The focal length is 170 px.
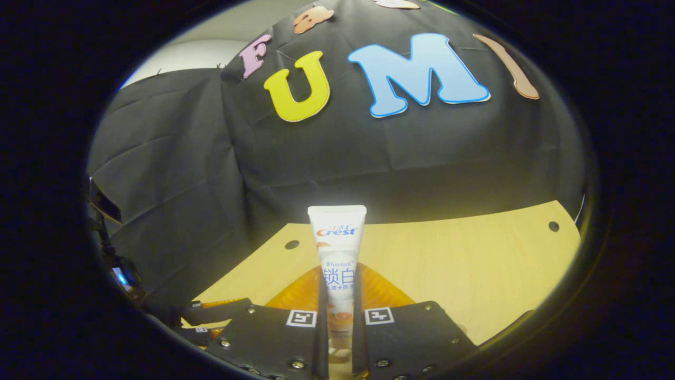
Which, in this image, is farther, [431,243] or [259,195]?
[259,195]

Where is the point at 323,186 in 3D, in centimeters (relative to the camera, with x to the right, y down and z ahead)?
(-5.7, -3.6, 62.9)

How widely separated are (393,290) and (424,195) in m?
0.431

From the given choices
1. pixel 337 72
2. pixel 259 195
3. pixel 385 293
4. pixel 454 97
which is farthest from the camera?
pixel 259 195

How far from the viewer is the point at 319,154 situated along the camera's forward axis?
581 millimetres

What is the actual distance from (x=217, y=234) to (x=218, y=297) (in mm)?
525

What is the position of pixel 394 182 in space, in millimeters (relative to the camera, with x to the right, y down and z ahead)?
(169, -40, 491)

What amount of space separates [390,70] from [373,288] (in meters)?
0.538

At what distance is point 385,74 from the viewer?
13.76 inches

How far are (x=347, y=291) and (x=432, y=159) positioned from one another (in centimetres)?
42.6

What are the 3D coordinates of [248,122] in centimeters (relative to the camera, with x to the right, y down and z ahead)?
(-44.1, -40.2, 67.5)

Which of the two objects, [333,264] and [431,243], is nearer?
[333,264]

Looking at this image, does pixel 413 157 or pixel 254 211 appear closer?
pixel 413 157

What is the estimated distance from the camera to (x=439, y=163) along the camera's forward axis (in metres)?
0.395

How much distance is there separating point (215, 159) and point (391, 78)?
2.921 feet

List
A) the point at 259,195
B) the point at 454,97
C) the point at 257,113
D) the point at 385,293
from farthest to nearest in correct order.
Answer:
the point at 259,195, the point at 257,113, the point at 454,97, the point at 385,293

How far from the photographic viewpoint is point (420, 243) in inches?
15.24

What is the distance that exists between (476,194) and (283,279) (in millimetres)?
586

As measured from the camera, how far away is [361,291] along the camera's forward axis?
9.4 cm

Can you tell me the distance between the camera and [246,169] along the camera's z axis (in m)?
0.821

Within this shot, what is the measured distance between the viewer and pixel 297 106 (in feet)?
1.774

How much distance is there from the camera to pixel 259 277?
385mm

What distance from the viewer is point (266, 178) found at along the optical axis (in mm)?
767
